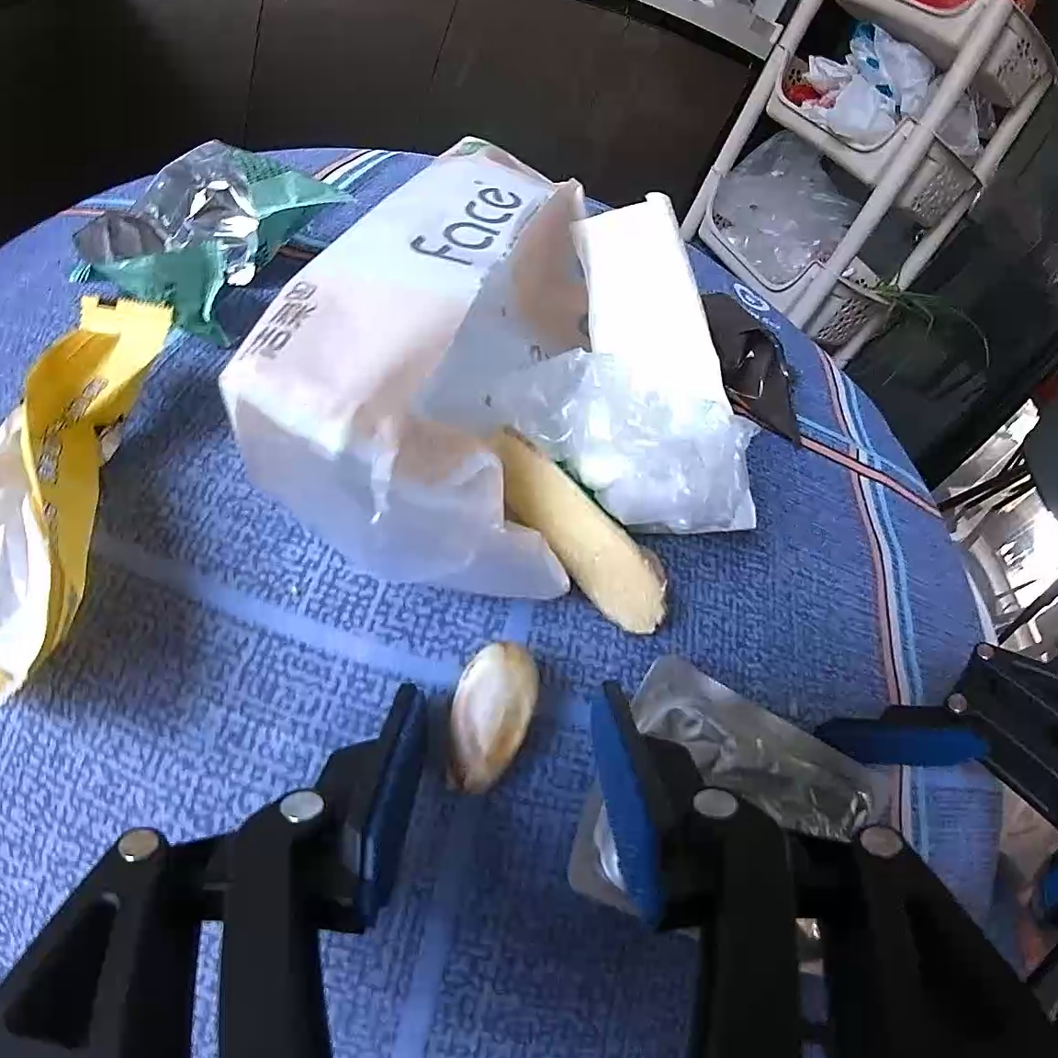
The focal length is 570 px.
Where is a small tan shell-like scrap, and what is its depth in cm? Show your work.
Position in the image: (495, 716)
Edges: (460, 788), (518, 642)
Size in the image = sqrt((518 - 460)^2 + (788 - 642)^2) = 157 px
Real size: about 3.6 cm
Depth = focal length * real size / size in the image = 570 * 3.6 / 157 = 13.1 cm
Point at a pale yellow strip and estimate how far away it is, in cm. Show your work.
Position in the image: (587, 543)
Edges: (498, 454), (663, 619)
Size in the image = sqrt((663 - 498)^2 + (619 - 454)^2) = 233 px
Real size: about 6.2 cm
Depth = focal length * real size / size in the image = 570 * 6.2 / 233 = 15.2 cm
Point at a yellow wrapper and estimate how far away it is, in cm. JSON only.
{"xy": [45, 495], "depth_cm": 9.2}
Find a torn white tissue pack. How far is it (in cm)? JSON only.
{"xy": [376, 358], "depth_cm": 9.8}
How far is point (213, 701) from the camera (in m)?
0.11
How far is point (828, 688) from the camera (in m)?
0.17
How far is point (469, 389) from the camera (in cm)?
11.9
